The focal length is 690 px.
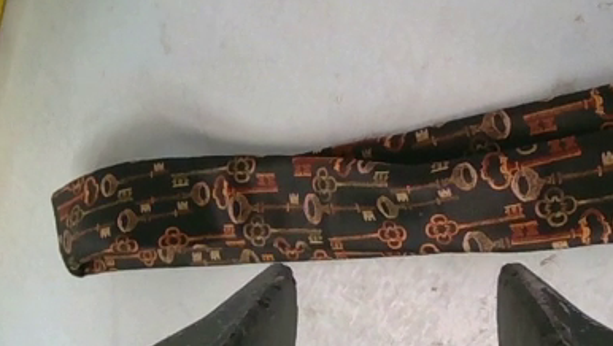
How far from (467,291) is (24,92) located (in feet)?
0.789

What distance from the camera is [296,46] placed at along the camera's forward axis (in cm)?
26.2

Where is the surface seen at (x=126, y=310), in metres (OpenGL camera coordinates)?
(-0.081, -0.064, -0.325)

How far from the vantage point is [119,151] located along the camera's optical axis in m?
0.320

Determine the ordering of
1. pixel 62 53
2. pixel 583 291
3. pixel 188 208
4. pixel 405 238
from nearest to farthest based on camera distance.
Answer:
pixel 583 291 < pixel 405 238 < pixel 188 208 < pixel 62 53

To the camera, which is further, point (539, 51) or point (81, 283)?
point (81, 283)

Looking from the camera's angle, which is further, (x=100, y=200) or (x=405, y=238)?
(x=100, y=200)

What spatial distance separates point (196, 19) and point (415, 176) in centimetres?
12.4

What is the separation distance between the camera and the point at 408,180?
0.218 m

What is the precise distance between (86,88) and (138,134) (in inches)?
1.51

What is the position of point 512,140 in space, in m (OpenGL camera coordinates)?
(0.066, 0.010, -0.213)

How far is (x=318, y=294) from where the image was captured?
0.866ft

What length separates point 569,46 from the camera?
0.670ft

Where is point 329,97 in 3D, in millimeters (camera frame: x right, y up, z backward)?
(9, 28, -255)

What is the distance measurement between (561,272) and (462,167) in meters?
0.047

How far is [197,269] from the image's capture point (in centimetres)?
29.8

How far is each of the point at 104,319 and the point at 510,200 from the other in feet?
0.699

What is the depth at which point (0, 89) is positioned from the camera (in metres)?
0.363

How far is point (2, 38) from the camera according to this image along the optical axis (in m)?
0.359

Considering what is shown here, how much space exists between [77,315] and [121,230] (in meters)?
0.079

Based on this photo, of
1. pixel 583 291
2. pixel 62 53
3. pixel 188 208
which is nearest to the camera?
pixel 583 291

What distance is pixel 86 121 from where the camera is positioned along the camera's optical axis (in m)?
0.330

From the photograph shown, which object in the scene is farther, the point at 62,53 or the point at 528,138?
the point at 62,53
